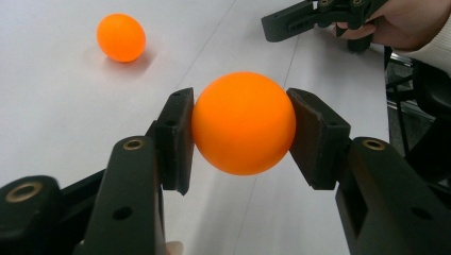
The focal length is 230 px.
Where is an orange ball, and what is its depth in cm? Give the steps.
Location: (121, 35)
Opposite edges: (121, 14), (121, 62)
Size in pixels = 62 - 14 = 48 px
True size ~ 3.9 cm
Depth = focal length * true size / size in pixels = 230 * 3.9 / 48 = 18.7 cm
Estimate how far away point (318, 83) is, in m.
0.241
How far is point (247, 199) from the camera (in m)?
0.165
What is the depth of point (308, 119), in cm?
8.4
